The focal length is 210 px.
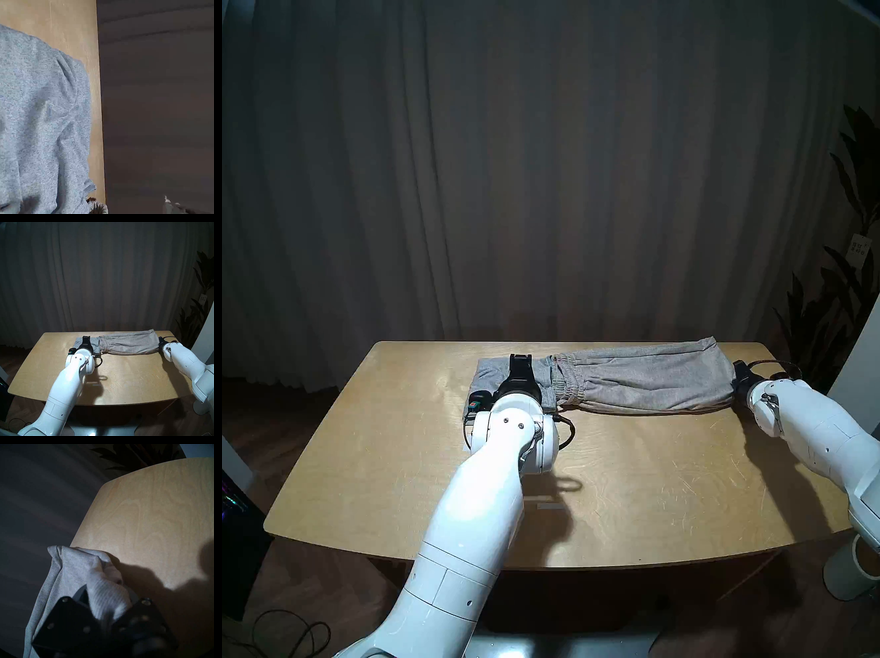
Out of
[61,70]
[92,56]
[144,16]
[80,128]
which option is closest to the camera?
[61,70]

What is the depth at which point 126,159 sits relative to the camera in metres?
0.924

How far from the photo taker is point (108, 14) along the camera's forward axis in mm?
963

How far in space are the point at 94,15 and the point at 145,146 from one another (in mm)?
625

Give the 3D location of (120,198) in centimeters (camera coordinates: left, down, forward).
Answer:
(-6.5, 41.5, 92.5)

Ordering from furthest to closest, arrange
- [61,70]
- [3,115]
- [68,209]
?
[61,70] > [68,209] > [3,115]

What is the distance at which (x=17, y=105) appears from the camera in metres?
0.185

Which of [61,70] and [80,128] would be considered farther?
[80,128]

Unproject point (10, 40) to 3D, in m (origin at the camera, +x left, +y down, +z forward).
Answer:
(0.080, -0.058, 0.178)

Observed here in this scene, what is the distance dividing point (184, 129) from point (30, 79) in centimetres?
76.2

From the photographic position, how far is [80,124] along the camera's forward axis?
10.93 inches

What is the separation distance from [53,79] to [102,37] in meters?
0.805

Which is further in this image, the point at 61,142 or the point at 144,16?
the point at 144,16

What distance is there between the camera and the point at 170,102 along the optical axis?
871mm

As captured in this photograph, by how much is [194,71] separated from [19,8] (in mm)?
760

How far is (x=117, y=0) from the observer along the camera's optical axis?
0.949 meters

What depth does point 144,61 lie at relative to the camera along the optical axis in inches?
35.87

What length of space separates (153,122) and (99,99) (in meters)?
0.536

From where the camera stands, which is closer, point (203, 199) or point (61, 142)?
point (61, 142)

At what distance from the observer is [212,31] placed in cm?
82.3

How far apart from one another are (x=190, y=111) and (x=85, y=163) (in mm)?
685

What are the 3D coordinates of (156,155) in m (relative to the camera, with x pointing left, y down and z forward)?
(-0.215, 0.200, 0.881)

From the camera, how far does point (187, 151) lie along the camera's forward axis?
2.754 ft
